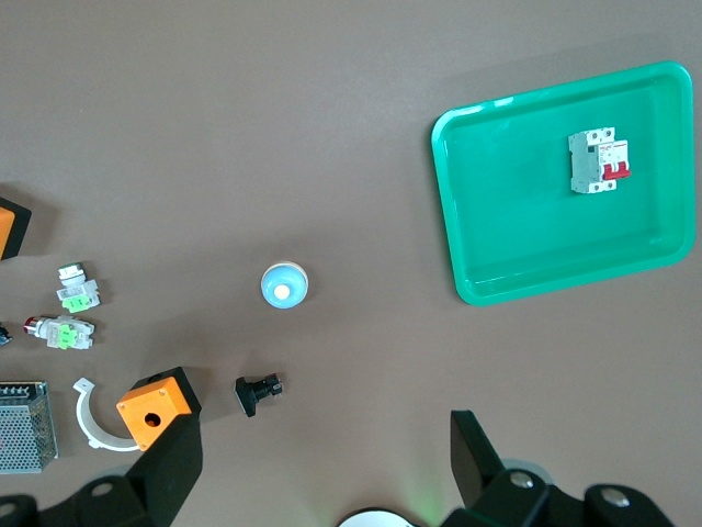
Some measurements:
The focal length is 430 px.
### What's the depth of the spot at pixel (153, 249) in this frame?
A: 578 millimetres
B: 134 millimetres
C: 355 millimetres
D: 218 millimetres
A

### Which is farther out, the spot at pixel (476, 456) or the spot at pixel (519, 387)?
A: the spot at pixel (519, 387)
B: the spot at pixel (476, 456)
A

### Can you tell how far the spot at pixel (330, 219) is from the camera?
A: 1848 millimetres
B: 1254 millimetres
C: 577 millimetres
D: 851 millimetres
C

### Distance of the spot at pixel (615, 245) from the lens?
A: 321 millimetres
B: 599 millimetres
C: 1121 millimetres
B

### What's the distance to the spot at pixel (103, 137) from the camera position?
A: 154 millimetres
B: 289 millimetres
C: 542 millimetres
D: 1017 millimetres
C

### Please report the distance between the lens and the spot at pixel (196, 208).
A: 877 millimetres
B: 567 millimetres
B

